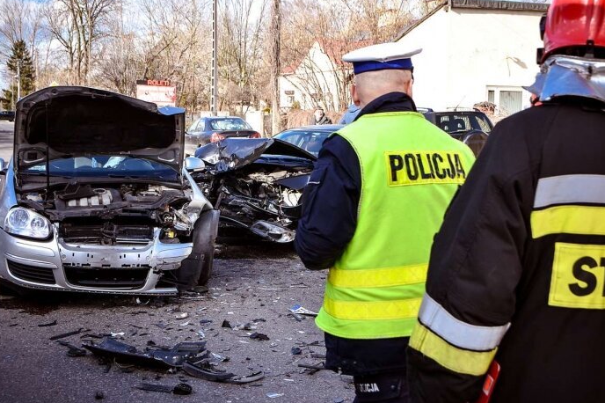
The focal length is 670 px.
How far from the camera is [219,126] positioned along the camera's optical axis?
79.9 ft

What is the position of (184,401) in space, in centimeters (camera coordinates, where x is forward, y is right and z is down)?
(419, -74, 125)

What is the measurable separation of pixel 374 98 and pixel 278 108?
23.4 m

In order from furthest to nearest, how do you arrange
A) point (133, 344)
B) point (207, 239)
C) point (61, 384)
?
point (207, 239), point (133, 344), point (61, 384)

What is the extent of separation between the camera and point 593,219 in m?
1.56

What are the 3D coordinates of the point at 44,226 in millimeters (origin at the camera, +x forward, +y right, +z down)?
(6042, -2319, 225)

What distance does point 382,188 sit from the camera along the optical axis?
8.04ft

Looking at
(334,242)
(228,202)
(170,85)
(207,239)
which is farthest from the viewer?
(170,85)

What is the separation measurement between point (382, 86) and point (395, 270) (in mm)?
728

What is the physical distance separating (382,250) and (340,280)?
196 mm

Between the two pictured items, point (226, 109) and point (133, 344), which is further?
point (226, 109)

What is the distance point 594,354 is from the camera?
1.55 metres

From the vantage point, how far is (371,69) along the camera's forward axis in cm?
265

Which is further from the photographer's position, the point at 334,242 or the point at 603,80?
the point at 334,242

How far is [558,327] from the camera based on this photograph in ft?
5.12

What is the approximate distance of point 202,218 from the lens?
6839mm

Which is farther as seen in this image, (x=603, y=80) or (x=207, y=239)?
(x=207, y=239)

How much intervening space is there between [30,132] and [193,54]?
4530cm

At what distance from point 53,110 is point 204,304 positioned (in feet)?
8.12

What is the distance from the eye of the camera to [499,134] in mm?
1593

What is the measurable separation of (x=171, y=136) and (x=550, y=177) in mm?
6253

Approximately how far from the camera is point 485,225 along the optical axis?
1546 millimetres

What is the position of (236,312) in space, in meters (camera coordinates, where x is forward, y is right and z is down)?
(6.21, -0.60, 1.03)
